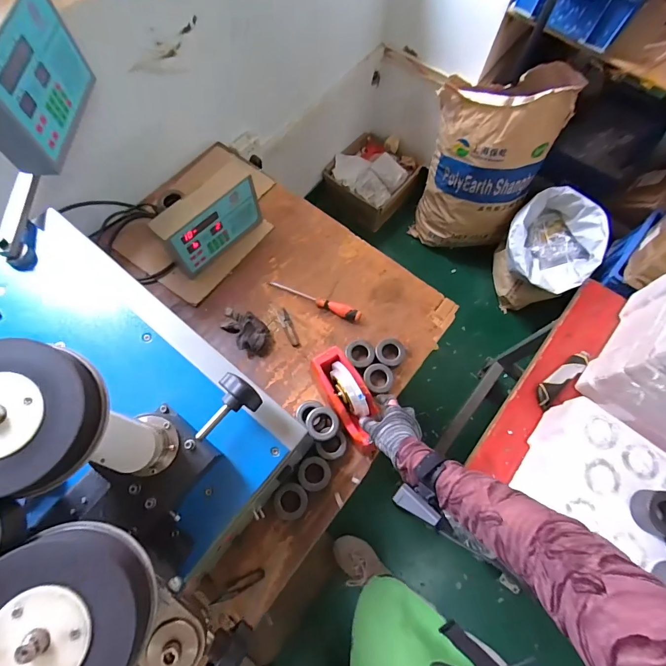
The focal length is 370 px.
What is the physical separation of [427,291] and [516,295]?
31.01 inches

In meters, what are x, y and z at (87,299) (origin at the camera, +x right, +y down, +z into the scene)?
(-0.380, -0.052, 0.566)

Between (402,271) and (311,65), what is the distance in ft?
2.439

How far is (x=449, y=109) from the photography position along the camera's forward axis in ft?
3.812

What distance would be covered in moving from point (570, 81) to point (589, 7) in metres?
0.240

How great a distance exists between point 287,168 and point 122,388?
991mm

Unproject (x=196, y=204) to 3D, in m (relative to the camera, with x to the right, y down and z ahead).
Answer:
(-0.273, -0.256, 0.731)

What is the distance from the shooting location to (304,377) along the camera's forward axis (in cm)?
77.3

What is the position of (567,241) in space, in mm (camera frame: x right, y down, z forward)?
(869, -340, 1359)

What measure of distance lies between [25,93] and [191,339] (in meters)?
0.395

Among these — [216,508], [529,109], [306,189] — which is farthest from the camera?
[306,189]

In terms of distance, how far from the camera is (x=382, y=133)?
1.591 metres

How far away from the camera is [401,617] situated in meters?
0.556

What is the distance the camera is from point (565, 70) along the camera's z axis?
43.99 inches

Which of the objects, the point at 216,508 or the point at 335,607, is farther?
the point at 335,607

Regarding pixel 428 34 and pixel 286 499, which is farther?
pixel 428 34

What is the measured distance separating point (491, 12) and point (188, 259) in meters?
1.124

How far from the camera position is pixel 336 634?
1095 mm

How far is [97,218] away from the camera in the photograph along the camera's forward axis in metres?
0.841

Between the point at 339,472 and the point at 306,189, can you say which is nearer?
the point at 339,472

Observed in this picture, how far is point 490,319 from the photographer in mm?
1547

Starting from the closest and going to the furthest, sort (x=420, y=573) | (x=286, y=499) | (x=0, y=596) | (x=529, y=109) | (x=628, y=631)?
1. (x=628, y=631)
2. (x=0, y=596)
3. (x=286, y=499)
4. (x=529, y=109)
5. (x=420, y=573)

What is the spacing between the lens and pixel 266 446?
54.5cm
